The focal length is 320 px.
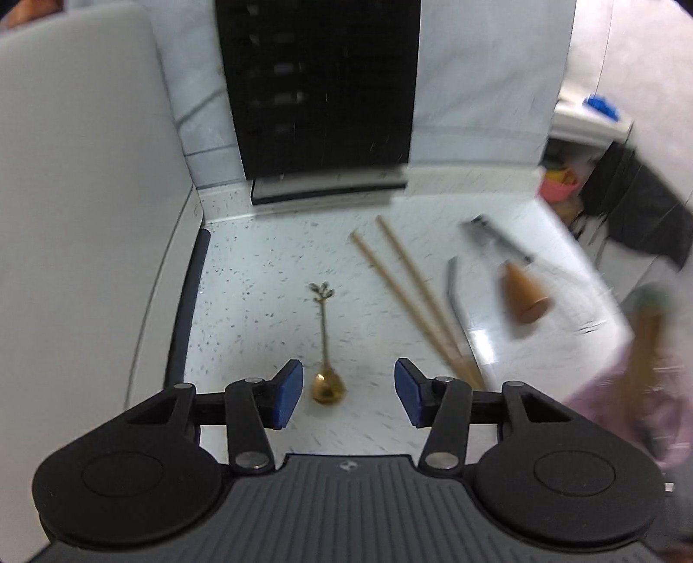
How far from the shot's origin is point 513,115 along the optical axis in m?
0.303

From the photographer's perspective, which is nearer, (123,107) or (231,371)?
(123,107)

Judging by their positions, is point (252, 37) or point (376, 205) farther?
point (376, 205)

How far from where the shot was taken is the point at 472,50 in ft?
0.797

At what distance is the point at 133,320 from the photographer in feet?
0.591

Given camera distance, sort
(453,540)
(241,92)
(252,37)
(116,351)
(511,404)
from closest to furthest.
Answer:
1. (453,540)
2. (511,404)
3. (116,351)
4. (252,37)
5. (241,92)

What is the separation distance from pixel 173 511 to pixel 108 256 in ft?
0.567

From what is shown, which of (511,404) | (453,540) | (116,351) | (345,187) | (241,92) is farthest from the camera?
(345,187)

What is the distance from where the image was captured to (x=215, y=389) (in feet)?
0.749

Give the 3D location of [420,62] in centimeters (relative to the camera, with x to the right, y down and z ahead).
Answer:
(7.3, -22.2, 25.5)

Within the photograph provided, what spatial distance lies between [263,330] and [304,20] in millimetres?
252

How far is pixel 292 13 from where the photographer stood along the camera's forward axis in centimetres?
17.1

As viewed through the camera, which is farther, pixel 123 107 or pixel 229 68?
pixel 229 68

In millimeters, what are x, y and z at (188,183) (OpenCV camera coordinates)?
(-163, -109, 294)

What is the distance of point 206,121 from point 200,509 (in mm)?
330

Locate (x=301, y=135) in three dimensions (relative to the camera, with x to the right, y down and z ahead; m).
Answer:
(-0.039, -0.134, 0.259)

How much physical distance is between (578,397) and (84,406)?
12.19 inches

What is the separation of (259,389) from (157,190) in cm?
21.5

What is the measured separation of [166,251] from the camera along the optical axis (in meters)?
0.242

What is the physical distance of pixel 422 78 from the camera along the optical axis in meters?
0.269

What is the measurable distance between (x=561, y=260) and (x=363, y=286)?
23.0 cm

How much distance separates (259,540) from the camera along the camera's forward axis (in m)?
0.038

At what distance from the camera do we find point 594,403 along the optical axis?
5.84 inches
